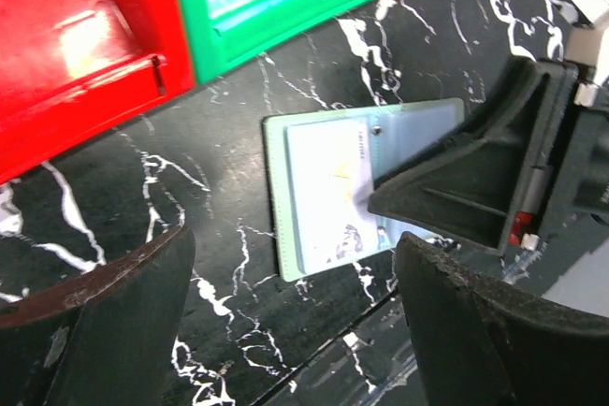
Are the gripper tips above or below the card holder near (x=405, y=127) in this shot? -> below
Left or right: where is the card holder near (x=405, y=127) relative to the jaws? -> right
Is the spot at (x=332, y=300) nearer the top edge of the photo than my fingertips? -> no
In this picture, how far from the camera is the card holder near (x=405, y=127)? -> 0.284 m
